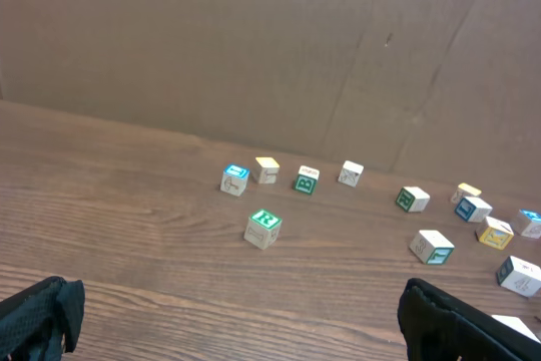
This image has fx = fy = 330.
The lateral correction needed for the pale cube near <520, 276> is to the right.
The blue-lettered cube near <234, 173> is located 35.8 cm from the end effector's fingertips.
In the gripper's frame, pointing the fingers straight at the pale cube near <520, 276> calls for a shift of 33.7 cm to the right and 18.9 cm down.
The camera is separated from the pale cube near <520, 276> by 37.1 cm.
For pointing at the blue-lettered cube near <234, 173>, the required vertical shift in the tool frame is down.
